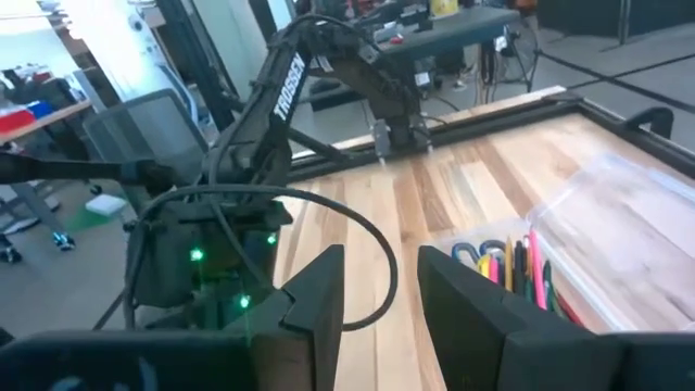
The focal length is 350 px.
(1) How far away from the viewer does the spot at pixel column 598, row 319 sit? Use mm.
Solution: 352 millimeters
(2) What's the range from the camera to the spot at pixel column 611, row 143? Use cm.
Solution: 60.2 centimeters
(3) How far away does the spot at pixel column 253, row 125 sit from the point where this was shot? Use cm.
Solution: 34.2 centimeters
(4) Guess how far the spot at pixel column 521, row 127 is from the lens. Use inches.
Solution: 29.2 inches
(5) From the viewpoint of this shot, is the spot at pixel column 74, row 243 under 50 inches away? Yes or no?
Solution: No
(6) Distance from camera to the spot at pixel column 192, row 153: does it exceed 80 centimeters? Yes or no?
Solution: Yes
